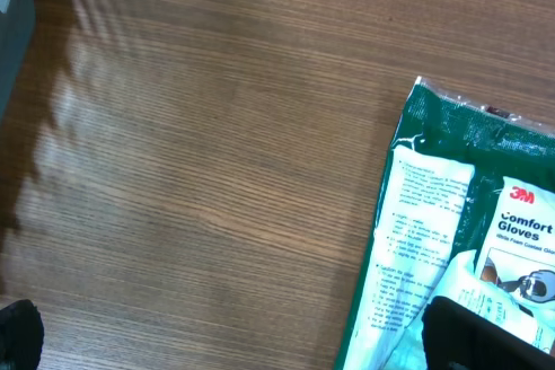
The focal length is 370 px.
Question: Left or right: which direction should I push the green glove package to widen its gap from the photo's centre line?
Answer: Right.

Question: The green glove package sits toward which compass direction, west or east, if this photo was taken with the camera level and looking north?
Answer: East.

